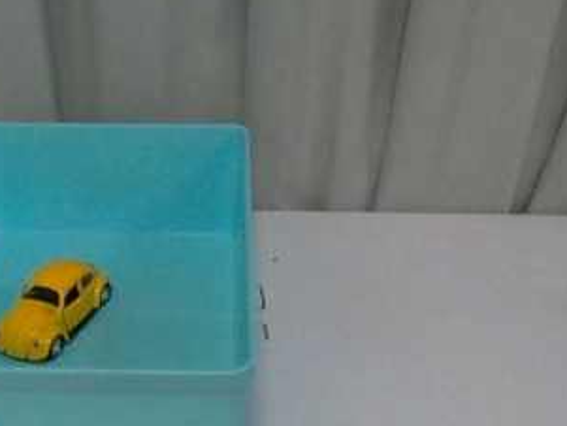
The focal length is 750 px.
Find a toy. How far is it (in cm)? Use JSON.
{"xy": [66, 291], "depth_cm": 51.4}
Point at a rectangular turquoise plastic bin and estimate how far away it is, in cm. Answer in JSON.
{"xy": [183, 347], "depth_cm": 52.4}
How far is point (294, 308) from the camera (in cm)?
57.8
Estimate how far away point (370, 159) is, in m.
0.653
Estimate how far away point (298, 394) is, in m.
0.489
